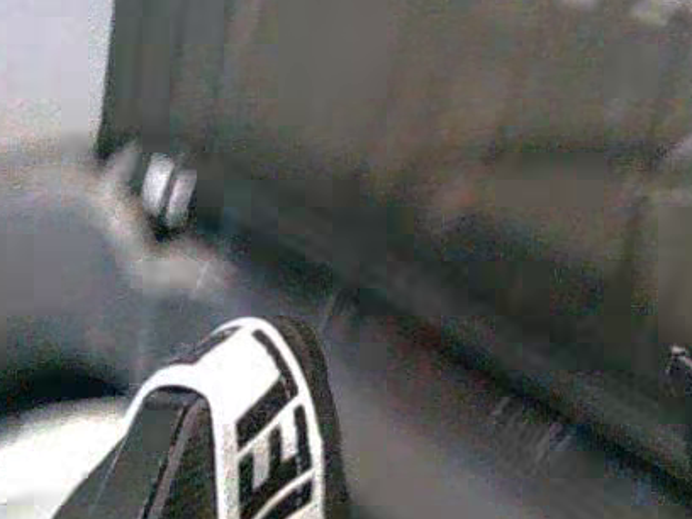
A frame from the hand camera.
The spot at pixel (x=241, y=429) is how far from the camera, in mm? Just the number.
95
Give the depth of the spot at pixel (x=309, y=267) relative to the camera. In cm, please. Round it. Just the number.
29
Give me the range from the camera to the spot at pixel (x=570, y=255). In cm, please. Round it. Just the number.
23
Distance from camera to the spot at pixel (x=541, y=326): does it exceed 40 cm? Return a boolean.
false
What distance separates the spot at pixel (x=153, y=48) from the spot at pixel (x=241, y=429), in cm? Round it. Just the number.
27
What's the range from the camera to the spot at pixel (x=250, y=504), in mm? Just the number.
96
